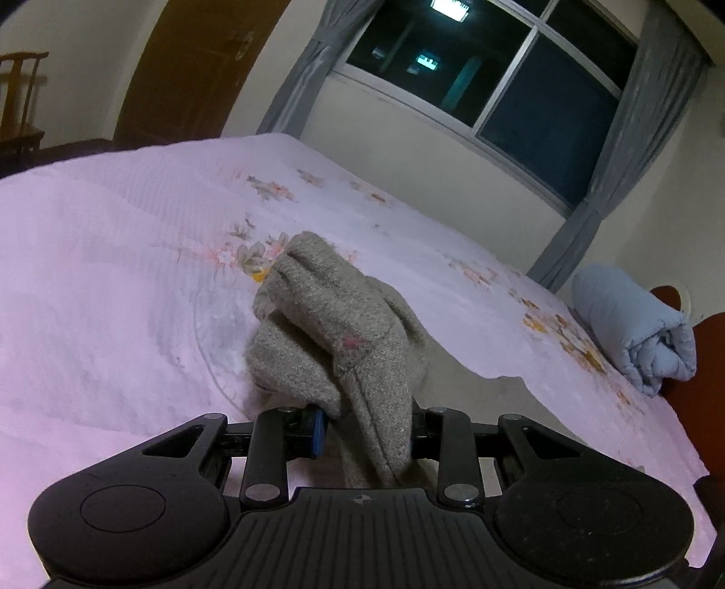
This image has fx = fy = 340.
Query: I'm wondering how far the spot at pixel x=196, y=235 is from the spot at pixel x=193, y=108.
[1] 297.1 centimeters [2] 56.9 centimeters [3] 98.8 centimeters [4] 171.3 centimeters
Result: 4
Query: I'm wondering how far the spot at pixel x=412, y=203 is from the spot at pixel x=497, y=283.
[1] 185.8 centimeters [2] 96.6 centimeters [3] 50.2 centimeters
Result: 2
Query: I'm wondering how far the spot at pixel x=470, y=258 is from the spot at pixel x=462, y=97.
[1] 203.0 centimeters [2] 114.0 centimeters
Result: 2
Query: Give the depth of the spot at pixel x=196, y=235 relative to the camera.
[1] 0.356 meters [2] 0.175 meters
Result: 1
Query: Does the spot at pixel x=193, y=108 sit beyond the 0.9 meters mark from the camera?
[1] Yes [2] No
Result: 1
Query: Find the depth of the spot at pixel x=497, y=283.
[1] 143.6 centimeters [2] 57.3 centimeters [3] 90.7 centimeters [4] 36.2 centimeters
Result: 3
